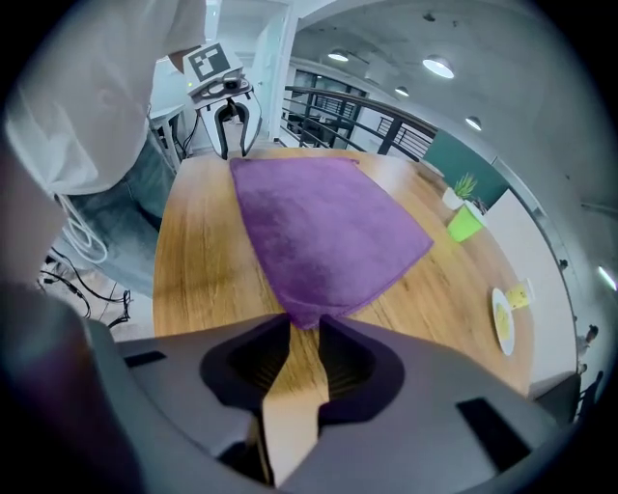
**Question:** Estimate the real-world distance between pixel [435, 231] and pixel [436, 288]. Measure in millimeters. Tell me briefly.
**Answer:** roughly 146 mm

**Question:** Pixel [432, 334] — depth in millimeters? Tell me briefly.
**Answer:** 127 mm.

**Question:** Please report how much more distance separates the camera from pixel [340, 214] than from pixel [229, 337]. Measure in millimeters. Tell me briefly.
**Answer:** Close to 141 mm.

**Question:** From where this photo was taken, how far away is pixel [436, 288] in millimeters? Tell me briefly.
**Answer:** Maybe 166 mm.

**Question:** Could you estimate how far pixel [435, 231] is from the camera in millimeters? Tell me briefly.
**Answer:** About 247 mm.

